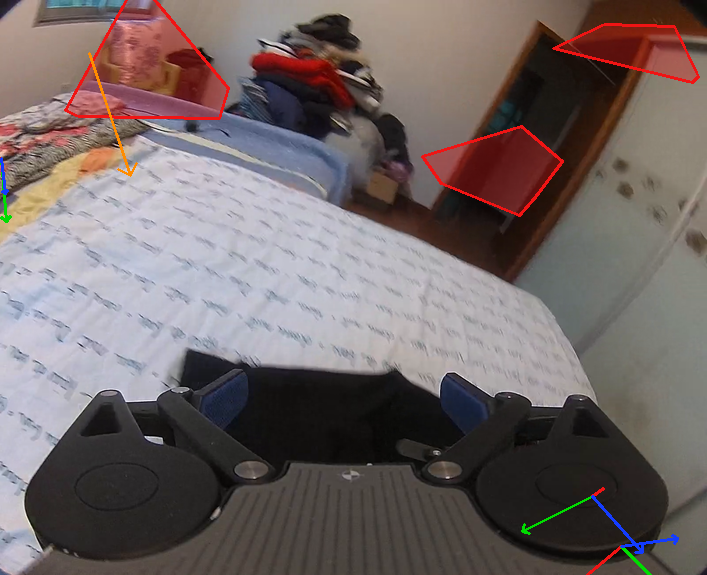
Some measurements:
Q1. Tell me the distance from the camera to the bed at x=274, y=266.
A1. 57.0 cm

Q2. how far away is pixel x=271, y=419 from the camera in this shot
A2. 35.8 cm

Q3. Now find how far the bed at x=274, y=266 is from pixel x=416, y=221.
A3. 222.9 cm

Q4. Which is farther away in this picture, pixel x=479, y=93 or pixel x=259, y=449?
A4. Pixel x=479, y=93

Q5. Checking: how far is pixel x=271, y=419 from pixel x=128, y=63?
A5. 226.5 cm

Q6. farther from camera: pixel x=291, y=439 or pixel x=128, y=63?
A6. Pixel x=128, y=63

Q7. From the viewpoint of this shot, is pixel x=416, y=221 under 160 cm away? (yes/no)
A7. No

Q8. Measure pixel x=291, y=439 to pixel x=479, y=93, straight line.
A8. 271.3 cm

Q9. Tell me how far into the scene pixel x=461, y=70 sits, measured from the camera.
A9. 200.2 cm

